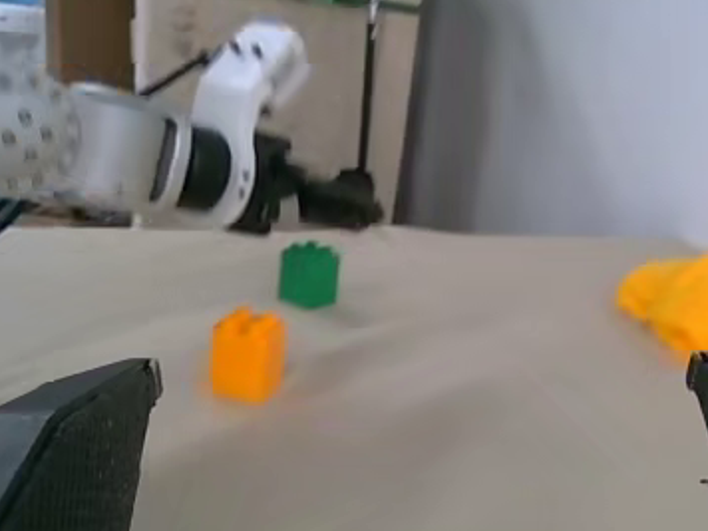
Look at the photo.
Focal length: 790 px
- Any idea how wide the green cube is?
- 39 millimeters
